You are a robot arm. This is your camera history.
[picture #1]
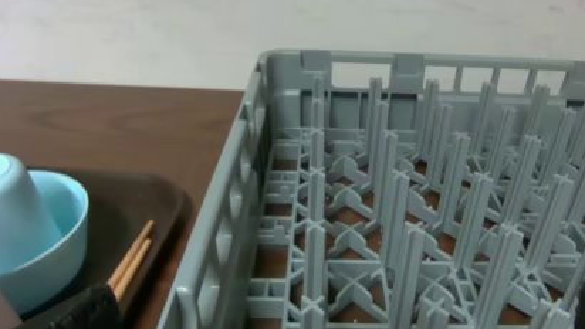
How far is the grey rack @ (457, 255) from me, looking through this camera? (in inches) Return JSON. {"answer_in": 12.5}
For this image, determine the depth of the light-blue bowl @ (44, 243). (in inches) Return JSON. {"answer_in": 12.2}
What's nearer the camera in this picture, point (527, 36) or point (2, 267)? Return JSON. {"answer": "point (2, 267)"}
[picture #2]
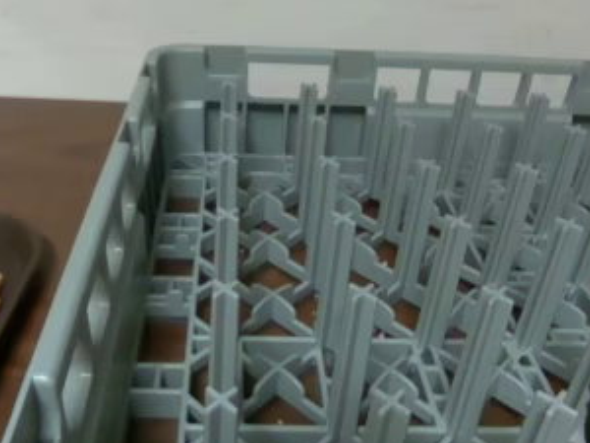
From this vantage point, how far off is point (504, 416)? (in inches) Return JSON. {"answer_in": 12.1}
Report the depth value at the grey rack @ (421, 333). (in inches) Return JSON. {"answer_in": 13.2}
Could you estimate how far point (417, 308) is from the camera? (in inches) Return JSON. {"answer_in": 14.8}
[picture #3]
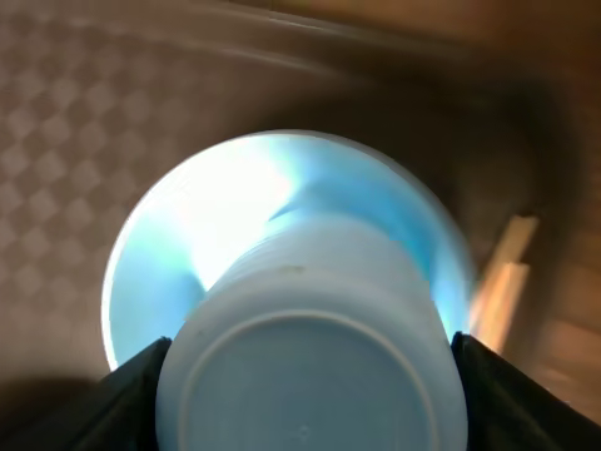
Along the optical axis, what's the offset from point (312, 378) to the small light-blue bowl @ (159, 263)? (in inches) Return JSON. {"answer_in": 3.9}
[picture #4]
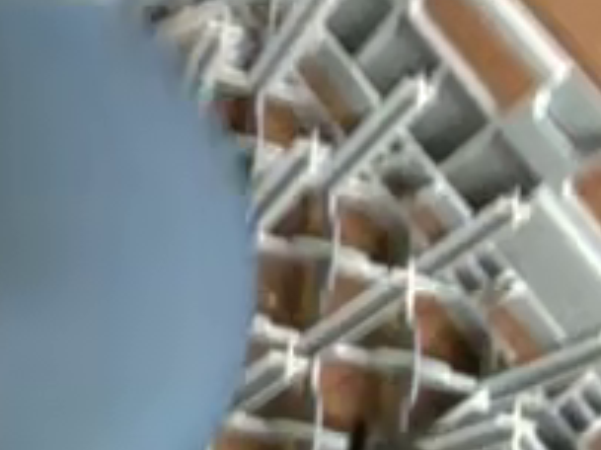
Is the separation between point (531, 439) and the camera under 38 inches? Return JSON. {"answer": true}
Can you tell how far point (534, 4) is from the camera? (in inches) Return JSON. {"answer_in": 21.5}
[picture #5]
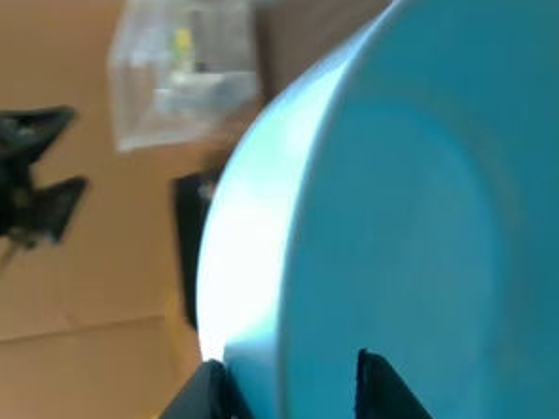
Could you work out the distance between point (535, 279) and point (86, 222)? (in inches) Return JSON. {"answer_in": 41.2}
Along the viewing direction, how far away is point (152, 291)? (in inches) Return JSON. {"answer_in": 45.6}
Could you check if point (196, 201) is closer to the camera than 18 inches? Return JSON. {"answer": false}
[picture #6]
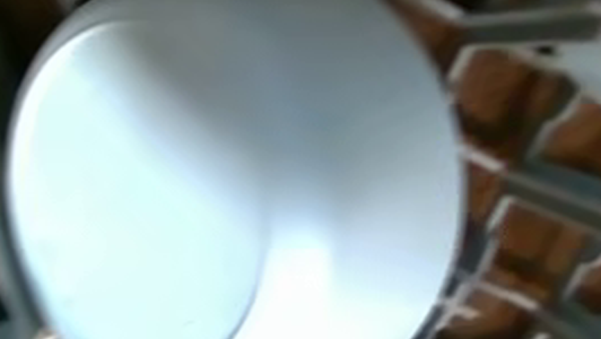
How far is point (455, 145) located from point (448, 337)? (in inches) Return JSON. {"answer_in": 5.2}
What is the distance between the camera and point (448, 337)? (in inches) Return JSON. {"answer_in": 11.0}
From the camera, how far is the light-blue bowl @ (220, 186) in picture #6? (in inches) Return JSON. {"answer_in": 5.9}
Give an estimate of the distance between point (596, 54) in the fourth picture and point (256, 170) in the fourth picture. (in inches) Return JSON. {"answer_in": 8.6}
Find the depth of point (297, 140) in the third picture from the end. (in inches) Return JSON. {"answer_in": 17.0}
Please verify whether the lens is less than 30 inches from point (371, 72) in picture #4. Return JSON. {"answer": true}
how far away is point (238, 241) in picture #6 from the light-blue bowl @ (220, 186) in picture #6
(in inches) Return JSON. {"answer_in": 0.5}
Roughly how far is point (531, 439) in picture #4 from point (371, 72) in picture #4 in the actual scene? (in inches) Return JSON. {"answer_in": 6.6}
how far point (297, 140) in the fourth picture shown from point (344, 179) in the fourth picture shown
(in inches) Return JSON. {"answer_in": 1.1}
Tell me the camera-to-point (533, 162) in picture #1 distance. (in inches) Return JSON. {"answer_in": 13.1}
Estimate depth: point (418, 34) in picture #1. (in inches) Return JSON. {"answer_in": 22.0}
